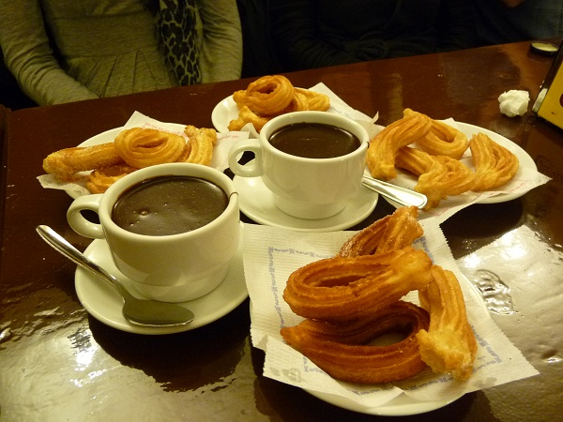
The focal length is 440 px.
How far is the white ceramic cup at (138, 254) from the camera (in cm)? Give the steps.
Edges: (67, 222), (240, 222)
Real size ≈ 13.3 cm
Size in pixels = 240 - 67 = 173 px
Depth = focal length * real size / size in pixels = 440 * 13.3 / 173 = 33.8 cm
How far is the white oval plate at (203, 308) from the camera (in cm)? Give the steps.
Edges: (75, 289), (247, 290)
Real size ≈ 13.8 cm
Size in pixels = sqrt((247 - 75)^2 + (290 - 289)^2) = 172 px
Depth = focal length * real size / size in pixels = 440 * 13.8 / 172 = 35.3 cm
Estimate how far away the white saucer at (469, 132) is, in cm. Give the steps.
Edges: (399, 172), (516, 198)
Real size ≈ 13.2 cm
Size in pixels = sqrt((516 - 399)^2 + (198 - 172)^2) = 120 px
Depth = focal length * real size / size in pixels = 440 * 13.2 / 120 = 48.4 cm
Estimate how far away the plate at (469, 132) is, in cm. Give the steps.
Edges: (398, 171), (515, 198)
Real size ≈ 13.2 cm
Size in pixels = sqrt((515 - 398)^2 + (198 - 171)^2) = 120 px
Depth = focal length * real size / size in pixels = 440 * 13.2 / 120 = 48.4 cm
